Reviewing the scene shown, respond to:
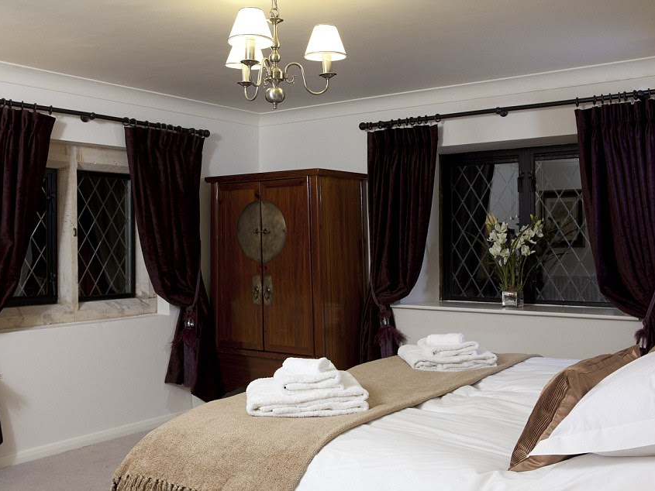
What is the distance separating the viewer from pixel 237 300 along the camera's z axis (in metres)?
4.94

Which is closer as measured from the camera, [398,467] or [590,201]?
[398,467]

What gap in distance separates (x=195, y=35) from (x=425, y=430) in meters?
2.25

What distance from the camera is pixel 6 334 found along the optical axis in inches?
155

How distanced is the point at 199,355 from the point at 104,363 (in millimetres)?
671

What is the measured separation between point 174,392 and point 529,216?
2765 millimetres

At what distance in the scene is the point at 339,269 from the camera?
15.6 ft

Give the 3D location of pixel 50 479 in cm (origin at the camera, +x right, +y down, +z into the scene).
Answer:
(-148, 125, 370)

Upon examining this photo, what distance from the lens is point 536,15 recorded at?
324 cm

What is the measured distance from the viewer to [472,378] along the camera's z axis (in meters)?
2.89

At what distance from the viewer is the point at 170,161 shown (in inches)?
188

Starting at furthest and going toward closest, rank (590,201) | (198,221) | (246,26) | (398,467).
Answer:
(198,221) → (590,201) → (246,26) → (398,467)

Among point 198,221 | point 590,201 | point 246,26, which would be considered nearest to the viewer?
point 246,26

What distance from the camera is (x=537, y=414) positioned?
196cm

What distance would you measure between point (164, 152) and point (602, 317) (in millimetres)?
2977

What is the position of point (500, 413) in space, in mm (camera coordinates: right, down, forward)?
(590, 576, 2402)

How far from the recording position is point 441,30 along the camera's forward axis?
3.45 meters

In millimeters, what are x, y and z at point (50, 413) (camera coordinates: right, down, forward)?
(-1654, 1008, 4140)

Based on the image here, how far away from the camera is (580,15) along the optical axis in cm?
326

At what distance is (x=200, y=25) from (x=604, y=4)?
1.83 meters

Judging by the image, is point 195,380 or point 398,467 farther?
point 195,380

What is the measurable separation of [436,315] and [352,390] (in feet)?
7.89

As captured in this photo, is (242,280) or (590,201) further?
(242,280)
